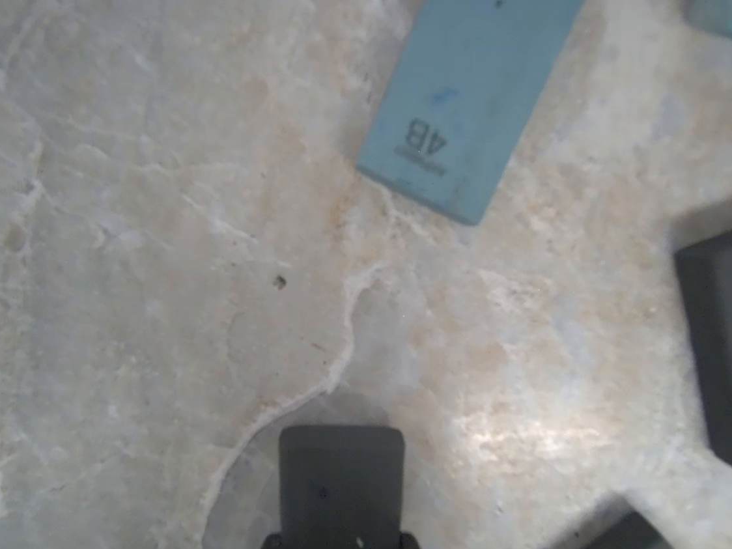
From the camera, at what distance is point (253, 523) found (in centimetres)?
9.3

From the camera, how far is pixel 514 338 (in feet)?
0.303

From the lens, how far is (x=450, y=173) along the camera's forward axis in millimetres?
78

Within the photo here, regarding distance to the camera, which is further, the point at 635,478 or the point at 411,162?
the point at 635,478

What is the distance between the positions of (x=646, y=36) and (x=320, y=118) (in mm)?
62

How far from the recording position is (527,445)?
95 millimetres

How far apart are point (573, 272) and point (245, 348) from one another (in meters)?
0.068

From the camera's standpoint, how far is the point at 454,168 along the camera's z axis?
78 mm

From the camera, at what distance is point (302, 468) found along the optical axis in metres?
0.082

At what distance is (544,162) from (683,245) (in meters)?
0.033

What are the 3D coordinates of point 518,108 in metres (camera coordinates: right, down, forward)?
(0.026, -0.026, 0.078)

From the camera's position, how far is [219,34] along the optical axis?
0.082 meters

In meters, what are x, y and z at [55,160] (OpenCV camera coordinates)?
(-0.060, -0.020, 0.082)

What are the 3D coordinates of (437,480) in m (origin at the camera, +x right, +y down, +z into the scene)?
(0.015, 0.043, 0.095)

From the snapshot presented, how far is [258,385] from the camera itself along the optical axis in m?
0.090

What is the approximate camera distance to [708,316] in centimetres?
8.8

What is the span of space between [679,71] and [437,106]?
0.161 feet

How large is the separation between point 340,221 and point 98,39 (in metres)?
0.054

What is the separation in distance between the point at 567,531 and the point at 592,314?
4.7cm
